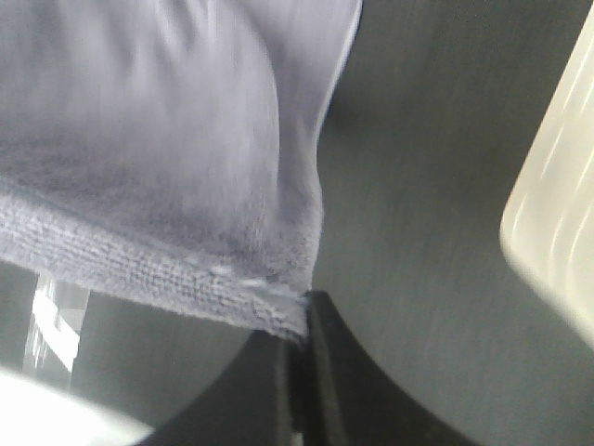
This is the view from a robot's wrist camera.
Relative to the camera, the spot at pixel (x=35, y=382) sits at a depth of 39 cm.
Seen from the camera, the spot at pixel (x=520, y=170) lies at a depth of 33 cm.
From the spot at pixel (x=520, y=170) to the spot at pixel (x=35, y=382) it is 41 cm.
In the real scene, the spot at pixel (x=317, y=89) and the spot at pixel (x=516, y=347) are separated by 24 cm, point to point.
